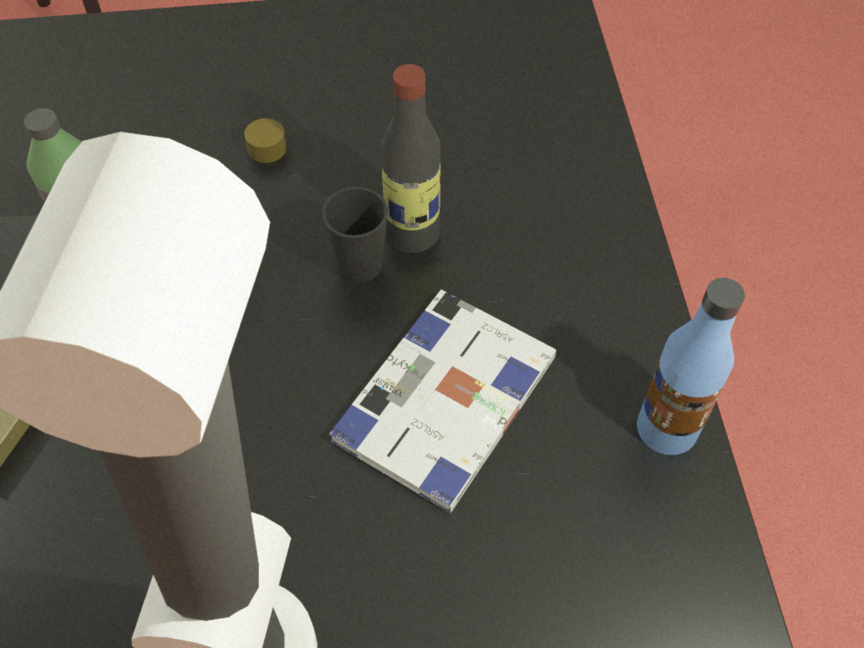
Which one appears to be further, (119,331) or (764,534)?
(764,534)

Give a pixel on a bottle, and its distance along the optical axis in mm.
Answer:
(411, 166), 988 mm

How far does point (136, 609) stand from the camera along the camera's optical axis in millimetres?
888

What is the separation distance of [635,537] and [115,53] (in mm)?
874

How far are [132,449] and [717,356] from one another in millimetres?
565

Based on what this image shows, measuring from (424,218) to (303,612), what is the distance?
424mm

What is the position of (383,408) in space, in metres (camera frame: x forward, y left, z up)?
(0.981, 0.047, -0.083)

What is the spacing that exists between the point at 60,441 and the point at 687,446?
0.607 metres

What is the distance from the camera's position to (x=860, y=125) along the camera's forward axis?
6.834 ft

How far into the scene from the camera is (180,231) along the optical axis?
14.66 inches

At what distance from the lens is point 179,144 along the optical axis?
0.389 metres

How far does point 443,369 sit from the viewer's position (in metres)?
1.005

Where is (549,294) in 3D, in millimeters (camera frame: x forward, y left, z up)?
(1074, -126, 31)

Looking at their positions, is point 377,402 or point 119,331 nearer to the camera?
point 119,331

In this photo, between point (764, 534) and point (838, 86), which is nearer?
point (764, 534)

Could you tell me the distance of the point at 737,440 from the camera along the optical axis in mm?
1684

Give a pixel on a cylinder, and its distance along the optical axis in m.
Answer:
(265,140), 1.160 m

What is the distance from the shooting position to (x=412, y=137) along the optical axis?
3.178 ft

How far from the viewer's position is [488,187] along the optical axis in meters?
1.156
